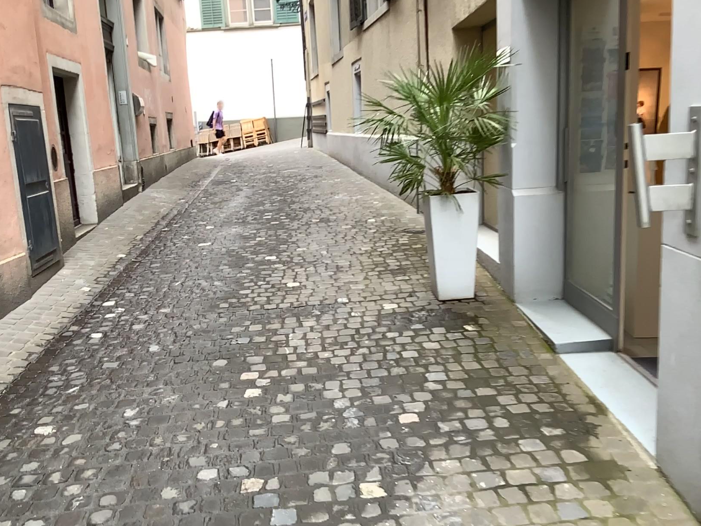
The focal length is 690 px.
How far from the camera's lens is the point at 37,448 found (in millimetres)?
2905

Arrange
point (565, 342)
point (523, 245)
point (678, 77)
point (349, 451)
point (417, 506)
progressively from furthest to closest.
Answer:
point (523, 245) → point (565, 342) → point (349, 451) → point (417, 506) → point (678, 77)

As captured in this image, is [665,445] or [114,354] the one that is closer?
[665,445]

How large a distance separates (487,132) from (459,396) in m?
1.78

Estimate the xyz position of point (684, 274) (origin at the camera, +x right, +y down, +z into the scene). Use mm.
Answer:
(1040, 35, 2188)

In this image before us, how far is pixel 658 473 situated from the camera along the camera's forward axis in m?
2.50

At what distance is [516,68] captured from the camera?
13.7 ft

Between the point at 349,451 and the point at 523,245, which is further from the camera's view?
the point at 523,245

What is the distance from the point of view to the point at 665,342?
2.40m

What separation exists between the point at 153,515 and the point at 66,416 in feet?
3.39

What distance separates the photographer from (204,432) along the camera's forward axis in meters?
2.97

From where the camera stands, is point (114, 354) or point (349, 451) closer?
point (349, 451)

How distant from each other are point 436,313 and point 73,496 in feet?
8.10

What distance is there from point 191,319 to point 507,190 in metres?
2.20

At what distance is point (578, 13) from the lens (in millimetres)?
4228

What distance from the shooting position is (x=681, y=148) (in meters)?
2.10

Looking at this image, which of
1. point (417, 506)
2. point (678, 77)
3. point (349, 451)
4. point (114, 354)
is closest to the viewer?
point (678, 77)

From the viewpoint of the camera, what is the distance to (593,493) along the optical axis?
7.87 feet

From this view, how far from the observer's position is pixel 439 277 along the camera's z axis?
178 inches

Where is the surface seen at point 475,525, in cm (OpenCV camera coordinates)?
(41, 86, 226)

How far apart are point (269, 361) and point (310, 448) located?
0.98m

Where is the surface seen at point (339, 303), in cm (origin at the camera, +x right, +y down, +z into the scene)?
(-7, 27, 462)

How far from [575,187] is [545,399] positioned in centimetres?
176
